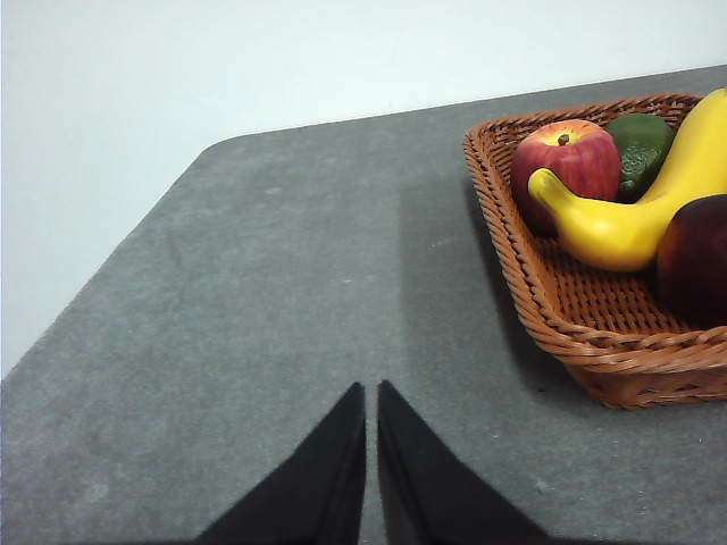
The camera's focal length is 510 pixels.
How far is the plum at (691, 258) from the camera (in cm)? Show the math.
Real size ~ 5.8 cm
Edges: (691, 203), (691, 319)
Apparent size = 319 - 203 = 116 px
Distance = focal length * real size / apparent size = 510 * 5.8 / 116 = 25.5 cm
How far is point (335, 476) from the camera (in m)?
0.082
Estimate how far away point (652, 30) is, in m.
0.654
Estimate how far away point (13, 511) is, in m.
0.250
